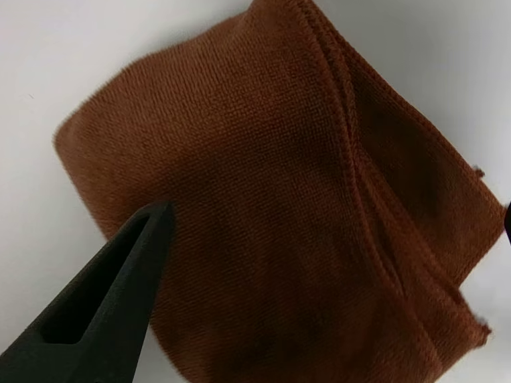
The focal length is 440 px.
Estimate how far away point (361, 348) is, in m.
0.152
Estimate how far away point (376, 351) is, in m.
0.151
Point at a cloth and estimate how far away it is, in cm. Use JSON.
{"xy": [283, 254], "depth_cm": 15.3}
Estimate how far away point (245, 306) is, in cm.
15.3
